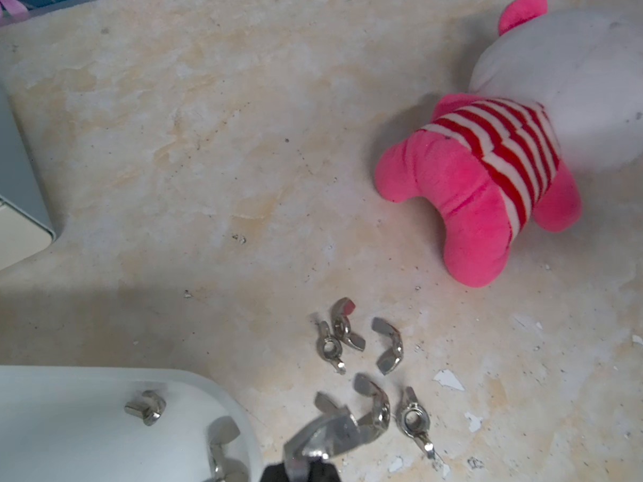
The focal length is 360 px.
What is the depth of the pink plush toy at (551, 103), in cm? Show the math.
Actual size: about 16.0 cm
Edge pixels: (441, 213), (632, 24)
Size in the image = sqrt((632 - 441)^2 + (213 - 24)^2) = 269 px
Depth = focal length * actual size / size in the image = 360 * 16.0 / 269 = 21.4 cm
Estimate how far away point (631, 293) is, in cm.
26.4
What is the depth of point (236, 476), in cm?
22.1
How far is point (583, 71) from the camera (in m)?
0.22
